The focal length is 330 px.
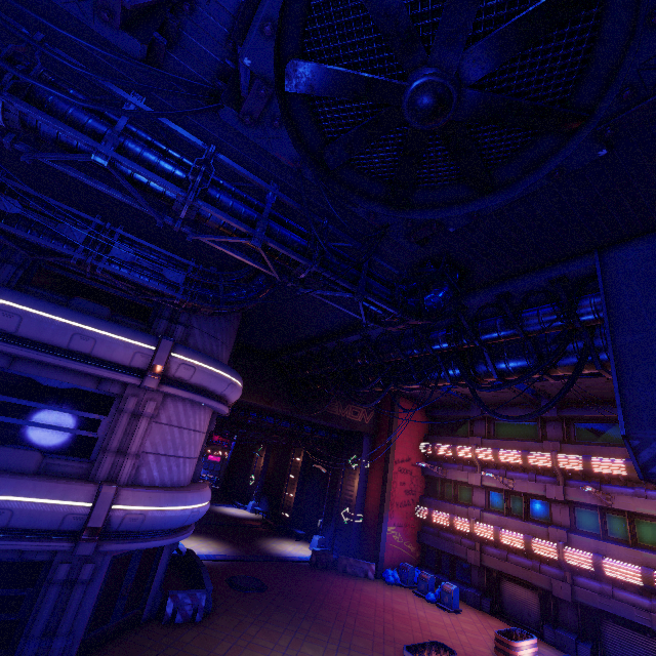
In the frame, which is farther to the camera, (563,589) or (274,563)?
(274,563)

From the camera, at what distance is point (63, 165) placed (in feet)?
17.3

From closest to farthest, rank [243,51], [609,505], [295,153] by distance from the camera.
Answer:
1. [243,51]
2. [295,153]
3. [609,505]

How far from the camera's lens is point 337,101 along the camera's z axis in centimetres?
552

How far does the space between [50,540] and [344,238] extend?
11118 millimetres

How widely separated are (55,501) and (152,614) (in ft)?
23.0

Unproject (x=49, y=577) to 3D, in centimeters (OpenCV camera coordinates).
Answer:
(-762, 683, 898)

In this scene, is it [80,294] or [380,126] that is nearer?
[380,126]

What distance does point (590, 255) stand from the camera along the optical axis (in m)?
8.45

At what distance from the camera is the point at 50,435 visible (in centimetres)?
996

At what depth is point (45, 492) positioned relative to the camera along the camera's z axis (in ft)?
28.7

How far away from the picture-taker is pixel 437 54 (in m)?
4.35

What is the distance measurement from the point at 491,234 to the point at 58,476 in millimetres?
14025

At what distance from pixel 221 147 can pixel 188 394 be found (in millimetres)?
8178

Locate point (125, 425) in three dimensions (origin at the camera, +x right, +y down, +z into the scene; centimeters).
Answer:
(-663, 320, 1073)

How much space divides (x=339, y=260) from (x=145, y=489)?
31.5ft

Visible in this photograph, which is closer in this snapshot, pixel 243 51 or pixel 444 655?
pixel 243 51

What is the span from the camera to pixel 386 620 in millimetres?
16016

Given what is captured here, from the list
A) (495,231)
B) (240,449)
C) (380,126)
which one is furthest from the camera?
(240,449)

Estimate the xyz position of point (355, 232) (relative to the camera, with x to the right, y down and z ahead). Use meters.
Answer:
(0.54, -1.91, 6.52)

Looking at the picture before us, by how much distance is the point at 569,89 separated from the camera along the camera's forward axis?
4793mm

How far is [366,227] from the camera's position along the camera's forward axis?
9.16 metres

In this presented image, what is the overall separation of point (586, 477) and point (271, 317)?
19779 mm
